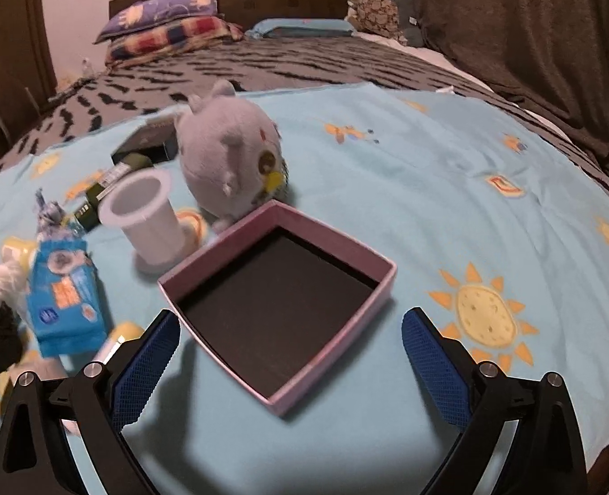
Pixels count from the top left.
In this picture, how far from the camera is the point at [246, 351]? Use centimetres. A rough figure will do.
11 centimetres
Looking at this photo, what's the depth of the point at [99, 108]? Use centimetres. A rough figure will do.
48 centimetres
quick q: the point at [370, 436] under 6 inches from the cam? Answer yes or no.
Yes
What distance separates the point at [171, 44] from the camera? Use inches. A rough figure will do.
36 inches
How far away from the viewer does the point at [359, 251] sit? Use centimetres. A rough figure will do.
13 centimetres
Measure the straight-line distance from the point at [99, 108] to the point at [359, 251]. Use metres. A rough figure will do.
0.72 metres
